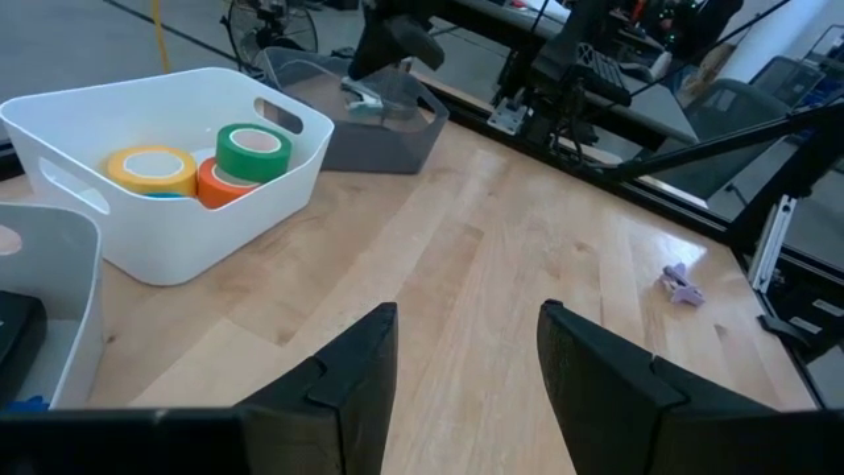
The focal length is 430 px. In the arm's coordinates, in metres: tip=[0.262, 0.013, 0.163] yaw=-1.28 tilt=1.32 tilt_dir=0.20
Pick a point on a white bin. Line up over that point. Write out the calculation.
White bin: pixel (198, 238)
Where the gripper would land: below the picture
Offset right in the picture ≈ -0.125 m
Offset up in the picture ≈ 0.149 m
Picture right, in the arm's axes = (cos(yaw), sin(yaw)) = (cos(-1.28), sin(-1.28)) = (0.287, -0.958)
Picture up, in the arm's axes = (-sin(yaw), cos(yaw)) = (0.958, 0.287)
Move = offset right * picture right + offset up * picture up = -0.125 * (0.287, -0.958) + 0.149 * (0.958, 0.287) = (0.107, 0.163) m
New position = tip + move = (0.262, 0.013) + (0.107, 0.163) = (0.369, 0.176) m
Length of the move = sqrt(0.107^2 + 0.163^2) = 0.195 m
Lined up to begin with (within 0.02 m)? 0.195 >= 0.02, so no
